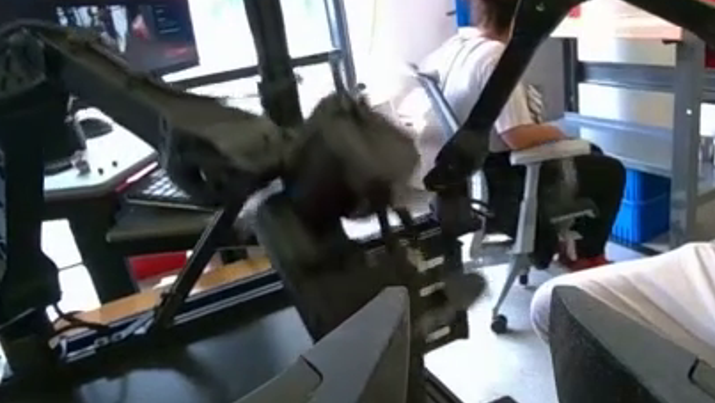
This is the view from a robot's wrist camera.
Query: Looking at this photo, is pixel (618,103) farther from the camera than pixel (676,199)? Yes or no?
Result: yes
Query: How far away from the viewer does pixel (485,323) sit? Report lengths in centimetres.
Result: 198 cm
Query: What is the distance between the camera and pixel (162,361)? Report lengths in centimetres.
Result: 71 cm
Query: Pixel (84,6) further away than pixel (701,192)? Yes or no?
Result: no
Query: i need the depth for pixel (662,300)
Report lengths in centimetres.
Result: 84 cm
